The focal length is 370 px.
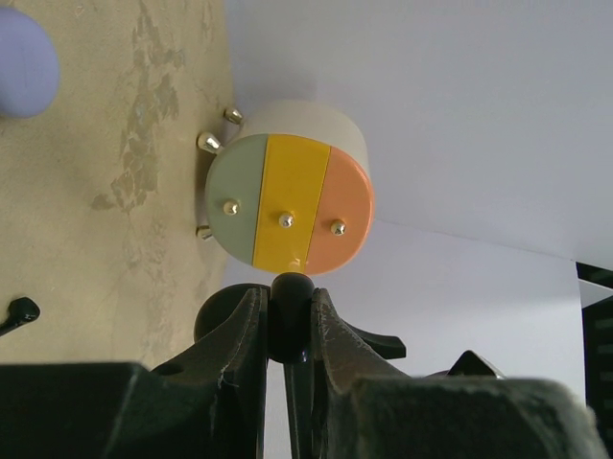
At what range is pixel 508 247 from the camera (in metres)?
1.013

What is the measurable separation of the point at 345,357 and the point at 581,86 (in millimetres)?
639

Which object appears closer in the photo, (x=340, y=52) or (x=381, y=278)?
(x=340, y=52)

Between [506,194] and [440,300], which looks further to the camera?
[440,300]

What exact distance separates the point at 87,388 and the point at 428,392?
30 millimetres

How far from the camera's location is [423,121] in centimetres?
64.6

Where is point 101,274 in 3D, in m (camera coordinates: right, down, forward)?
(-0.178, 0.039, 0.324)

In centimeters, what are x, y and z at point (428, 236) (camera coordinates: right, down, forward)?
(33.1, 1.8, 100.8)

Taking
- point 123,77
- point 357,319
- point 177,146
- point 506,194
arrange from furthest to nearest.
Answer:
point 357,319 → point 506,194 → point 177,146 → point 123,77

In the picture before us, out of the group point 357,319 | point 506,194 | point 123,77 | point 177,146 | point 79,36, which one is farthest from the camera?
point 357,319

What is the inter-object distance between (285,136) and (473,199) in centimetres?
55.1

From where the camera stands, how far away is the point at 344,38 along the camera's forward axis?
1.729 feet

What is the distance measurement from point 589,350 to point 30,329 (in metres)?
2.963

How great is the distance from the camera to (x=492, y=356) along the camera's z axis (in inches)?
35.60

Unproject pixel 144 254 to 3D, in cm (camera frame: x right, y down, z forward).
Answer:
(-17.6, 2.7, 40.5)

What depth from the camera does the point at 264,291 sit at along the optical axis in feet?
0.451

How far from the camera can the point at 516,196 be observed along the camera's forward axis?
0.797 m

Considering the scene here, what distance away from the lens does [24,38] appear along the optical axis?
6.83 inches

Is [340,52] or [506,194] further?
[506,194]

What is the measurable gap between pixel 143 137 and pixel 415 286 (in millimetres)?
773

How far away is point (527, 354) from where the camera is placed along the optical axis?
3.014 feet

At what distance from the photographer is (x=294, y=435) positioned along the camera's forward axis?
188 millimetres

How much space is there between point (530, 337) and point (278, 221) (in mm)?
786
